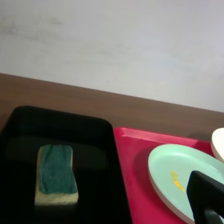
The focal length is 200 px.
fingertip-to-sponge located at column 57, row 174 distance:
192 millimeters.
